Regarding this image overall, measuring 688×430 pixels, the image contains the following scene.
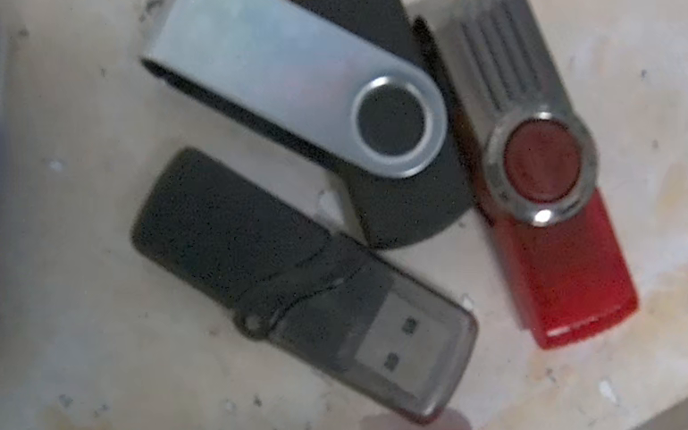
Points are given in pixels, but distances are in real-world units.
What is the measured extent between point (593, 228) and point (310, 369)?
0.163 feet

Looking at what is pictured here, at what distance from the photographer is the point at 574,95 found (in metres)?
0.103

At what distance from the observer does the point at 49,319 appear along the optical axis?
9.4 cm

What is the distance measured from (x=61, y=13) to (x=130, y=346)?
0.048 m

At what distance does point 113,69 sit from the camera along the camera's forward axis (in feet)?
0.331

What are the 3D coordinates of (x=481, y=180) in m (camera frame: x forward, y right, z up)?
(0.095, 0.022, 0.005)

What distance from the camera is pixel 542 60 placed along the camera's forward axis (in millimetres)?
99

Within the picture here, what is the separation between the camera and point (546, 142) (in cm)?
9.5

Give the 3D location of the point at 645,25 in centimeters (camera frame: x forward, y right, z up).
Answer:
(10.5, 5.2, 3.0)

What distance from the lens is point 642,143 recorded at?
10.2 cm

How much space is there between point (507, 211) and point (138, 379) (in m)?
0.061

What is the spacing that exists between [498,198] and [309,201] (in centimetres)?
3.0

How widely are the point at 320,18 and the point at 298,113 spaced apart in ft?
0.046

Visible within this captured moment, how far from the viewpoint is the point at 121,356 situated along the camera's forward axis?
93 millimetres

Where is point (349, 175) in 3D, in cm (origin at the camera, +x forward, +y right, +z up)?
(9.4, 0.1, 0.5)

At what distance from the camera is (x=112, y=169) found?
9.8 centimetres

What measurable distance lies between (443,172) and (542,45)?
0.026 metres

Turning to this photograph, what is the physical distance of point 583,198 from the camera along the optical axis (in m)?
0.093
